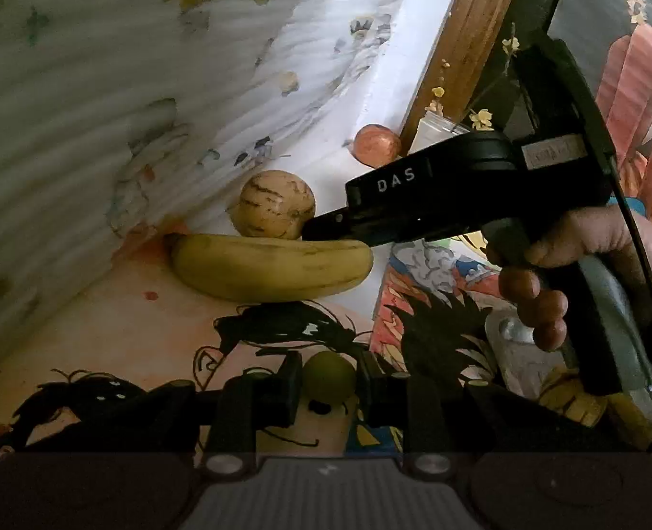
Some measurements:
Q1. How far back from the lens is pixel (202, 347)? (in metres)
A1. 0.160

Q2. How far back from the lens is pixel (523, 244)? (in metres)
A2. 0.160

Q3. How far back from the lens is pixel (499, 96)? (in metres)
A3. 0.590

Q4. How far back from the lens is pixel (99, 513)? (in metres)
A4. 0.038

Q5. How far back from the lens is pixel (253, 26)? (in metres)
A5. 0.130

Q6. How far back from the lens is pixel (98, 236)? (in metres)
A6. 0.117

